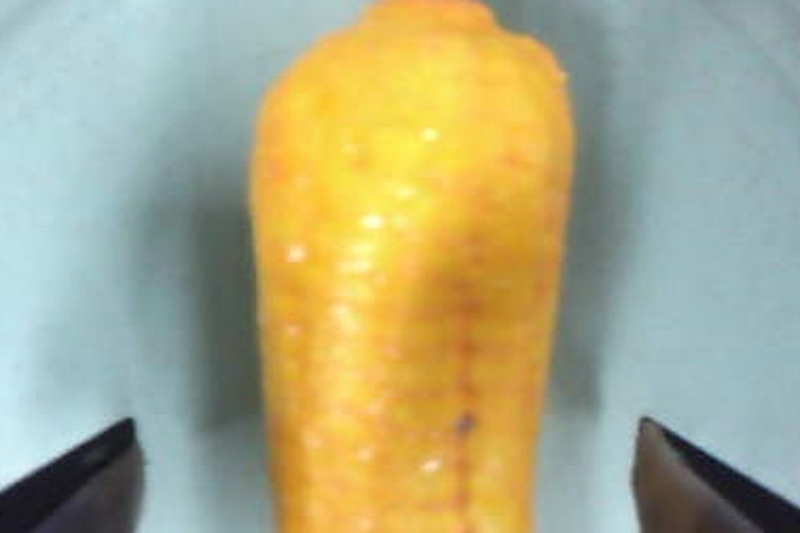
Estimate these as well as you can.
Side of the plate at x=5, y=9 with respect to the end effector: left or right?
left
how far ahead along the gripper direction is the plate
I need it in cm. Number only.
2
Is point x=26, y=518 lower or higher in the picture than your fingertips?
lower
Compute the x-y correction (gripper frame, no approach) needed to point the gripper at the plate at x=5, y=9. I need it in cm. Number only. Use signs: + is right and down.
[-5, -6]
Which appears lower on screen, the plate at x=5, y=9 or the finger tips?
the finger tips
